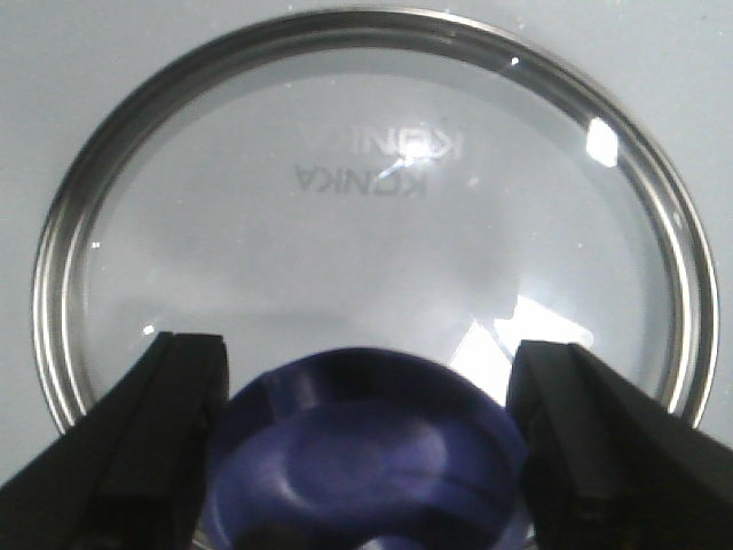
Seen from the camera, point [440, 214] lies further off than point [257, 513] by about 47 millimeters.
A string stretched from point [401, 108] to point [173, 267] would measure 74 millimeters.
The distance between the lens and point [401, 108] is 139 millimeters.
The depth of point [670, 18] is 132 millimeters.
